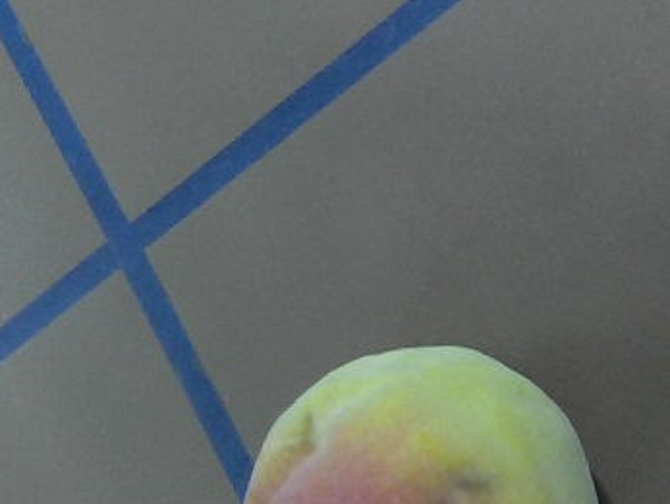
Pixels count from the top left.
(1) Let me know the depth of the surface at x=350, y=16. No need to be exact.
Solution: 26 centimetres
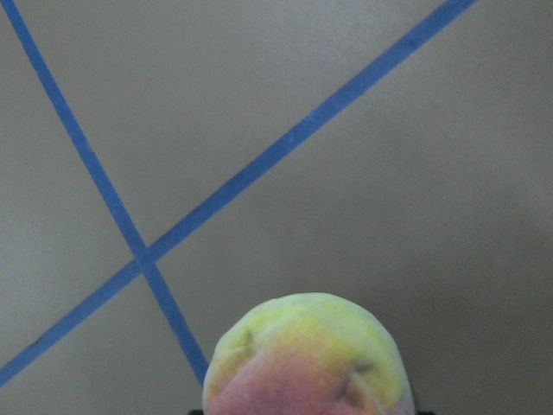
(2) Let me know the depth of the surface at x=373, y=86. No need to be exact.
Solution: 20 centimetres
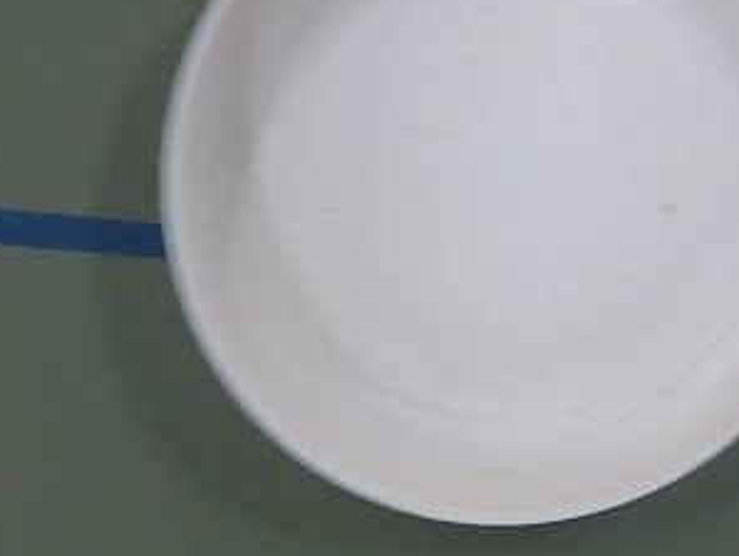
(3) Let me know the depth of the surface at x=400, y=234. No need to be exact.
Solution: 34 centimetres
